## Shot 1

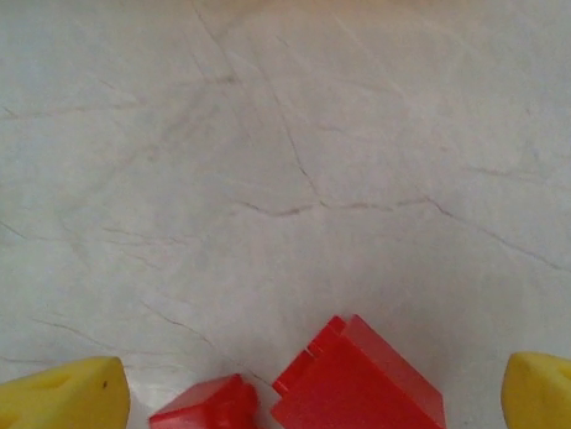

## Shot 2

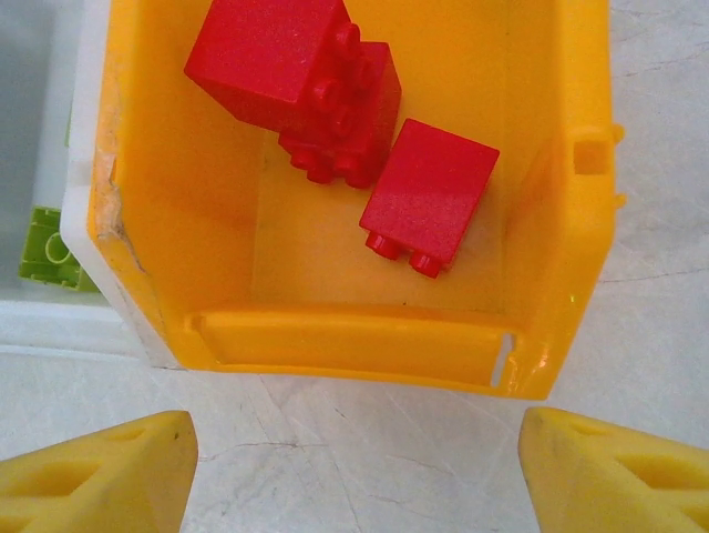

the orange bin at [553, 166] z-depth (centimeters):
9
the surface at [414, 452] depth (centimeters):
16
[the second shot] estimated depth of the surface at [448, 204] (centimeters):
13
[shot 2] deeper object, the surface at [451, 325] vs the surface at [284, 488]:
surface at [284, 488]
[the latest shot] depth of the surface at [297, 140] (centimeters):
14
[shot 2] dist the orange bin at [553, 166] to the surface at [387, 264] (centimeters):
8
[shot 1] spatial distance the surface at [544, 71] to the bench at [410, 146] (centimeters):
5
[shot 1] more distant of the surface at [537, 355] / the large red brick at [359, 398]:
large red brick at [359, 398]
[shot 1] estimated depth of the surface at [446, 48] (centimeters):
16
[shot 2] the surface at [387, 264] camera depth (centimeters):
17
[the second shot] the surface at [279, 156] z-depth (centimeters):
18
